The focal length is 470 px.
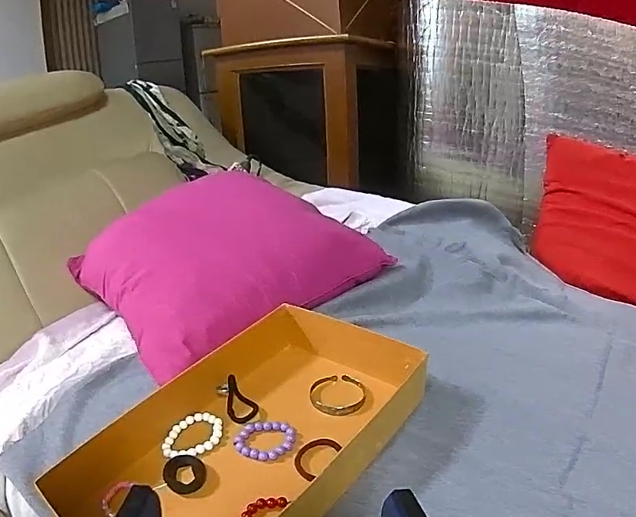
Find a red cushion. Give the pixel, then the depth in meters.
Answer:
(619, 230), 0.878 meters

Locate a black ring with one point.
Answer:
[181, 476]

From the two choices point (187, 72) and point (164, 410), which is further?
point (187, 72)

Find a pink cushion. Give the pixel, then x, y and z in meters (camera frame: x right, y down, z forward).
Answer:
(220, 262), at (-0.127, 0.003, 0.609)

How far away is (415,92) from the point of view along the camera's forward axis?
1.217 metres

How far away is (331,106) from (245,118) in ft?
0.923

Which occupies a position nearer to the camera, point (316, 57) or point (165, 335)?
point (165, 335)

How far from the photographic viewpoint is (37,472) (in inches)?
16.22

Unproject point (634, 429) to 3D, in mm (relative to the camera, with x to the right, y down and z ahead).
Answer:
(384, 172, 440)

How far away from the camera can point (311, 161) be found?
48.69 inches

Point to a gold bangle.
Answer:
[337,393]

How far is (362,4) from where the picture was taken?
3.641 ft

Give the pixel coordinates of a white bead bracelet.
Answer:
(190, 433)

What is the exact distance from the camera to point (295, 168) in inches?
49.98

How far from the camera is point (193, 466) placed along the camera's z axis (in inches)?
15.70

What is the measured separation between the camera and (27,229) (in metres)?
0.702

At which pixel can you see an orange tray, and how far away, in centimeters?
(405,361), 49.8 centimeters

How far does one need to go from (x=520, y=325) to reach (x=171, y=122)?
2.973 feet

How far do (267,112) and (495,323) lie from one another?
0.857 meters

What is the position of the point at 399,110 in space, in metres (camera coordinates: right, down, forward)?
(0.229, -0.420, 1.267)

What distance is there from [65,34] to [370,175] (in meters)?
4.185

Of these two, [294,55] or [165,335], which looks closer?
[165,335]

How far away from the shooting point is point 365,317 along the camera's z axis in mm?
661
